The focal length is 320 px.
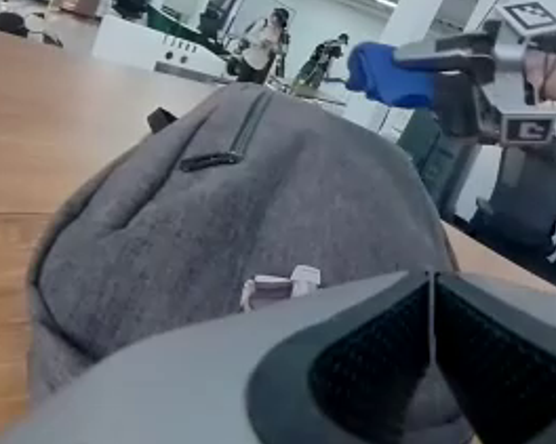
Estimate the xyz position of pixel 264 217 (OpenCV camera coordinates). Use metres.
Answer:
(-0.008, -0.003, 0.212)

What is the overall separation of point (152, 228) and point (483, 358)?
0.501 ft

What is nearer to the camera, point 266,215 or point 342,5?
point 266,215

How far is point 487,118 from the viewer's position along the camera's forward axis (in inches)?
10.03

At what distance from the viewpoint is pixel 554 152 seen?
1.42m

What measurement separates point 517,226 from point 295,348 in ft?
6.87

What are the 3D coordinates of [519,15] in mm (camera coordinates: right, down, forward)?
(225, -199, 204)

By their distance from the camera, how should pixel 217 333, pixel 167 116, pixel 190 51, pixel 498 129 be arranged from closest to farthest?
pixel 217 333
pixel 498 129
pixel 167 116
pixel 190 51

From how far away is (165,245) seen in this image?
0.568 ft

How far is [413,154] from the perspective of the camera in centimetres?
207.9

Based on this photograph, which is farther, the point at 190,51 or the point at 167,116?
the point at 190,51

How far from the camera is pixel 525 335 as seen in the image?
0.06 meters

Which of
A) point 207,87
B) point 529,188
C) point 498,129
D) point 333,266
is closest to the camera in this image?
point 333,266

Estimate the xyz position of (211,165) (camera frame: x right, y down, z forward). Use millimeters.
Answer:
(-44, -35, 223)

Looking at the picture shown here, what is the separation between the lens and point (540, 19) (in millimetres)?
193

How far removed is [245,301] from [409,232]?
0.433 feet

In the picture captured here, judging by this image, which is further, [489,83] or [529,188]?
[529,188]

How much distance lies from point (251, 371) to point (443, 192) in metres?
2.39

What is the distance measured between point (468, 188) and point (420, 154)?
0.71m

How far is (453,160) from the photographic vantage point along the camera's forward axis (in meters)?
2.00

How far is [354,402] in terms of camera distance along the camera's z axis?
84 mm

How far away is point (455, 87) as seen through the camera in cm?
26.9

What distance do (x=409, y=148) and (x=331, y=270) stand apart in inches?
85.36
